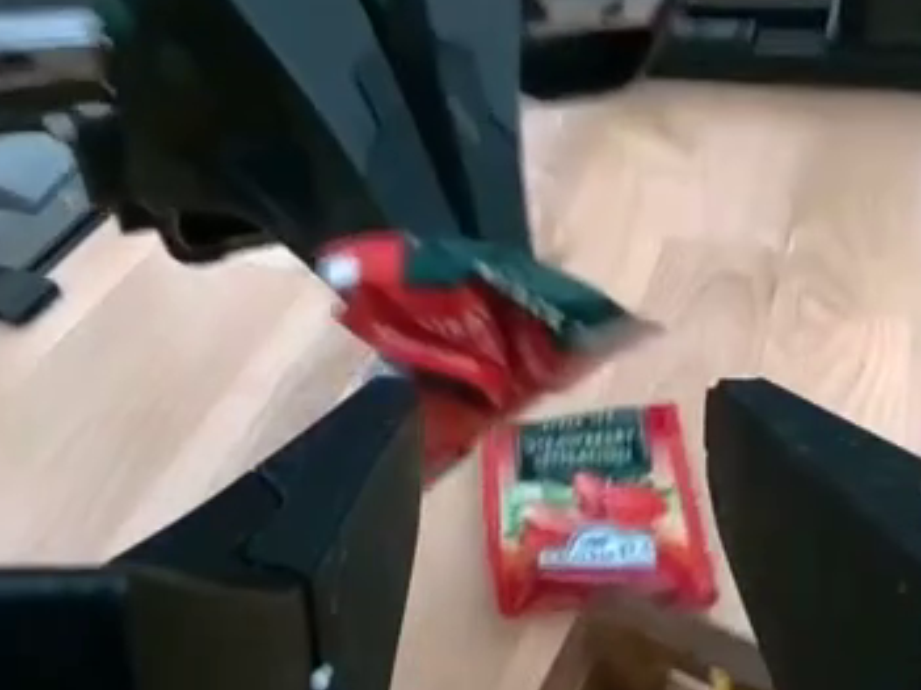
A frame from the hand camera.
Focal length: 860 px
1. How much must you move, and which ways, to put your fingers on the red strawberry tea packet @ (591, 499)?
right: 0.022 meters, down: 0.104 meters, forward: 0.116 meters
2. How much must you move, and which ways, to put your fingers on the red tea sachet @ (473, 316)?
left: 0.012 meters, up: 0.007 meters, forward: 0.008 meters
